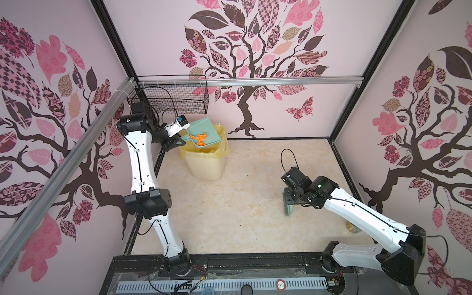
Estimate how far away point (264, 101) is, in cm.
106.8
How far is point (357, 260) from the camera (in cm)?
55.0
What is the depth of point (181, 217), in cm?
89.9
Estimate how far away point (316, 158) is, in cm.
113.9
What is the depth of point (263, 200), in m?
0.95
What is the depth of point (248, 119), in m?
1.17
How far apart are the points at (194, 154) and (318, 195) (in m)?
0.54
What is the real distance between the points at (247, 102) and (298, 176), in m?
0.64
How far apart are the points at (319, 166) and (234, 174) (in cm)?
52.9
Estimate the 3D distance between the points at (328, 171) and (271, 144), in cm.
39.1
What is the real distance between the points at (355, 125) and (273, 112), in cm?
51.4
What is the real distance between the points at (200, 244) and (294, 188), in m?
0.51
